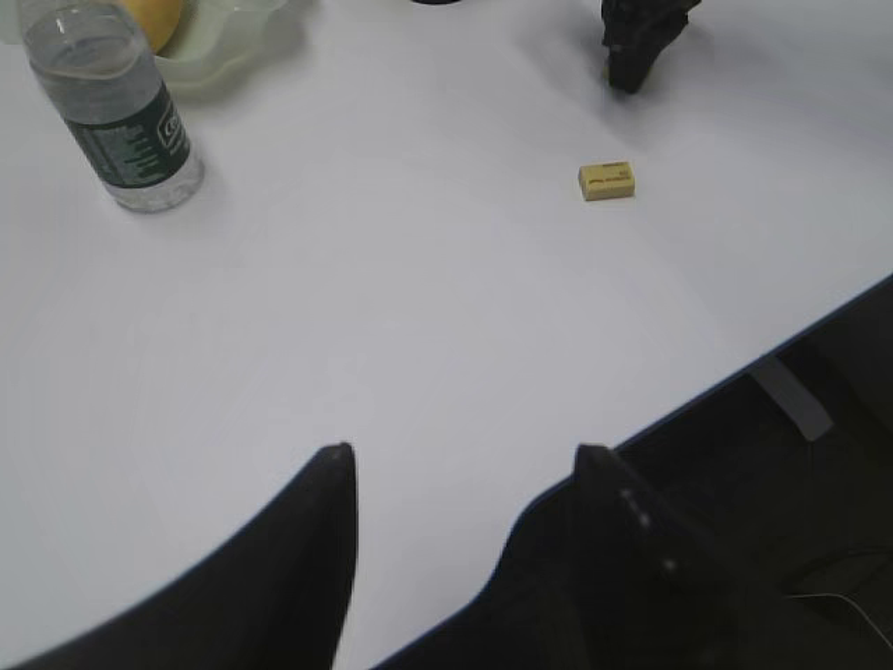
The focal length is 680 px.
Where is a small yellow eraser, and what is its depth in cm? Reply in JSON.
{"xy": [609, 180], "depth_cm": 44.0}
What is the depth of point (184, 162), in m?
0.431
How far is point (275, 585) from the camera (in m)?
0.076
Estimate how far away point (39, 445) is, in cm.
35.3
